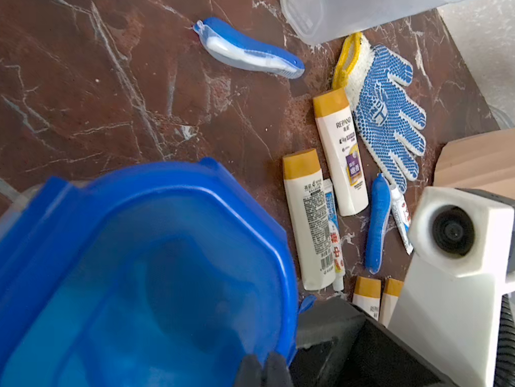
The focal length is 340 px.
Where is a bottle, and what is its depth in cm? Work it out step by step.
Location: (331, 107)
Edges: (327, 92), (358, 211)
Size in the image = √((358 - 327)² + (211 - 92)²) = 123 px
Real size ≈ 11.8 cm
Distance from the camera = focal length × real size / size in the image = 340 × 11.8 / 123 = 32.6 cm
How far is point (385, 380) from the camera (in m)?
0.15
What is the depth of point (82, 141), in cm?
20.1
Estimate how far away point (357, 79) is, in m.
0.37
